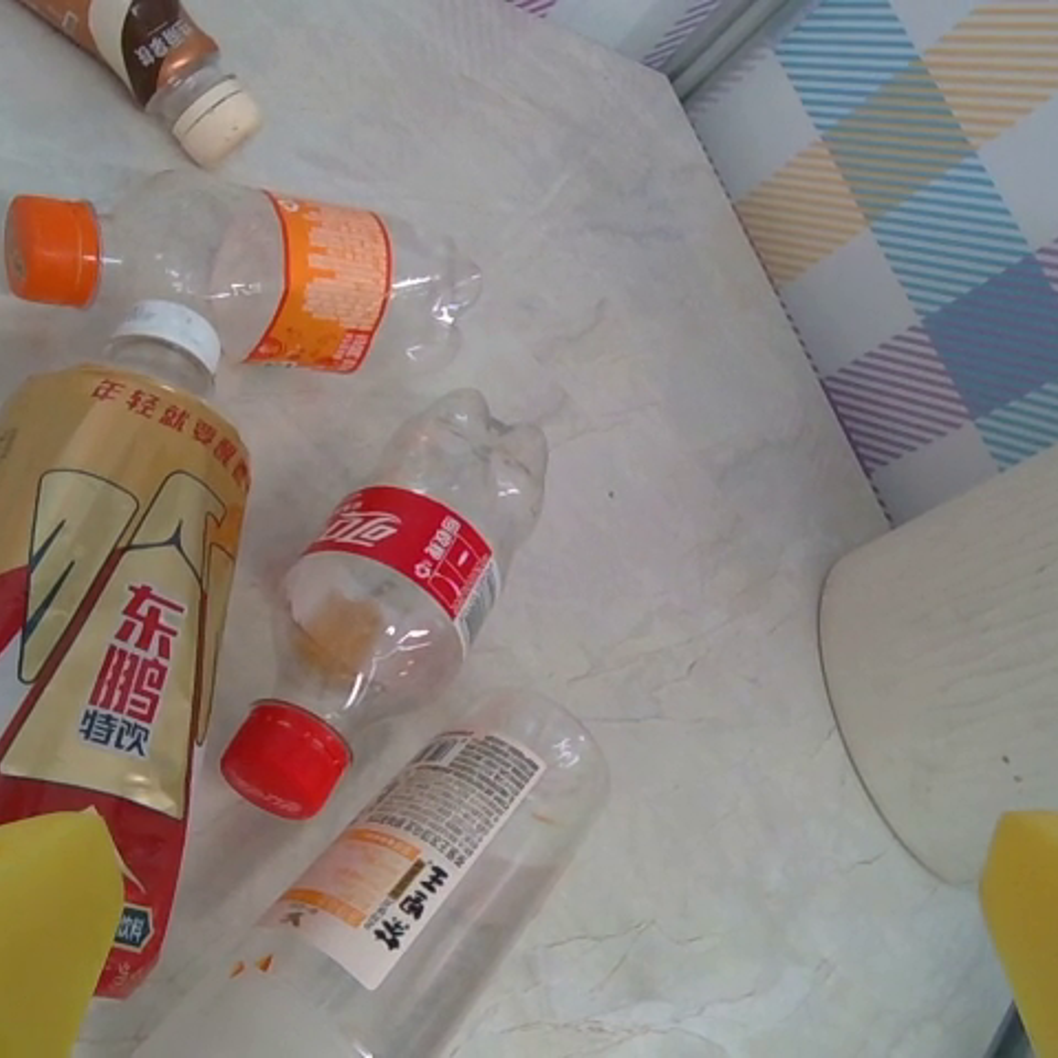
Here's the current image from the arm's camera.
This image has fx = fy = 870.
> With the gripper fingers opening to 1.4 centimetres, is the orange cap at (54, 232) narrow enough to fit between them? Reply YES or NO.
NO.
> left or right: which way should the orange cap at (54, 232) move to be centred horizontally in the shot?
Right.
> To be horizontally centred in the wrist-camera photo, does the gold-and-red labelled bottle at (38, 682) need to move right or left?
Right.
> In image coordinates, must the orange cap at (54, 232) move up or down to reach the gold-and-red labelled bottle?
Down.
